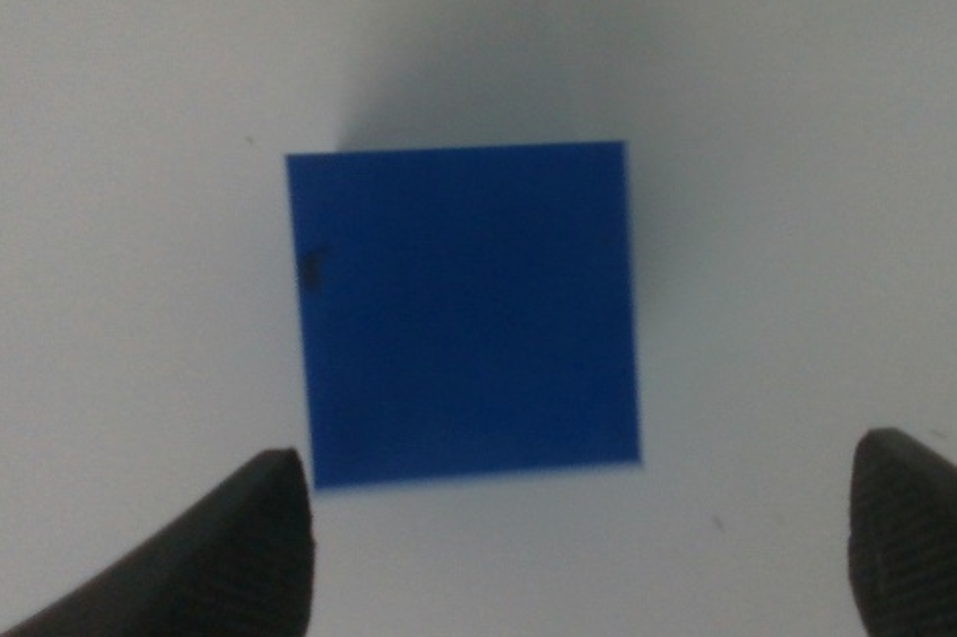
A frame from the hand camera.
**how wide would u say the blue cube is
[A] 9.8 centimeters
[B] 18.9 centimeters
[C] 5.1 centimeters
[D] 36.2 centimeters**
C

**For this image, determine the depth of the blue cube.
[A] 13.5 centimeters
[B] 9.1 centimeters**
A

